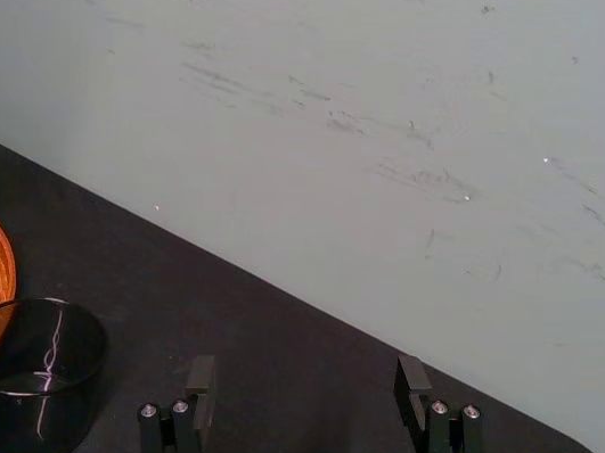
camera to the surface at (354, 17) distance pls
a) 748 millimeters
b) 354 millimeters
b
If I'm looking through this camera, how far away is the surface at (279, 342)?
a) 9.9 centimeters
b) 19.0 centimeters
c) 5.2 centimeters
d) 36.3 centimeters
d
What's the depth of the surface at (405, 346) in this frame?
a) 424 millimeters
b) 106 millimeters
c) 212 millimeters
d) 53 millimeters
a
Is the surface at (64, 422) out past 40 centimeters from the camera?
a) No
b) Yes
a
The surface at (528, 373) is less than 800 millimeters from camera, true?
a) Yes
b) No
a
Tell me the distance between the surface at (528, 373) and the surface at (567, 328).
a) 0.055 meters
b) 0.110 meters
a
